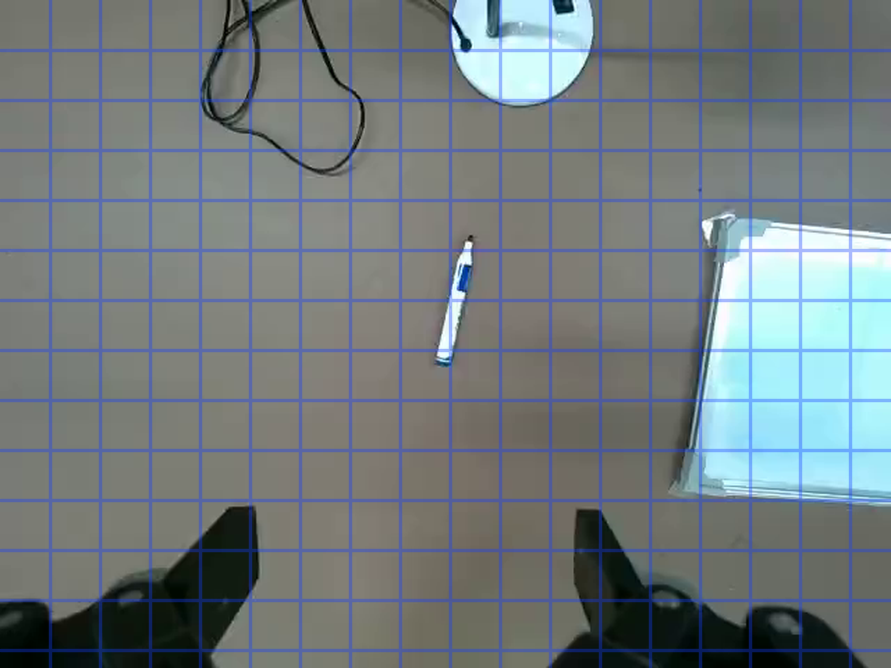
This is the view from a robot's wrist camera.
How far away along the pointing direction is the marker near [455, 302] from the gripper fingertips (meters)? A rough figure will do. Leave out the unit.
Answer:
0.40
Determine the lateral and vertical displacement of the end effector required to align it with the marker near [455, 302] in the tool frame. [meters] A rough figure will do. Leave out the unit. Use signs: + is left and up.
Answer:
(-0.01, 0.04)
